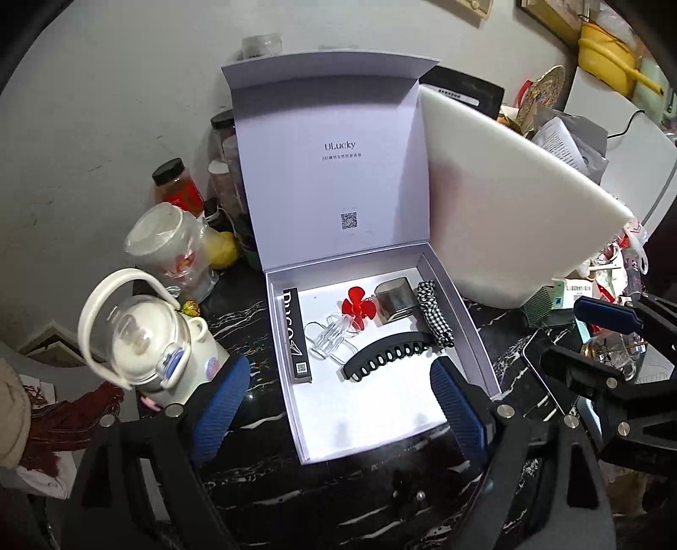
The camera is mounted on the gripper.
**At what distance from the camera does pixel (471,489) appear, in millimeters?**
about 211 millimeters

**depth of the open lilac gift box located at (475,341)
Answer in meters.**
about 0.271 meters

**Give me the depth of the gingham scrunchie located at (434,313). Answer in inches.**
about 11.9 inches

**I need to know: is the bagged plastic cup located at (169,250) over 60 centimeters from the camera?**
no

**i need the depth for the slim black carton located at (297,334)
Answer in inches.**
about 11.7 inches

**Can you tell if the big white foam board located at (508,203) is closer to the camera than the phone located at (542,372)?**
yes

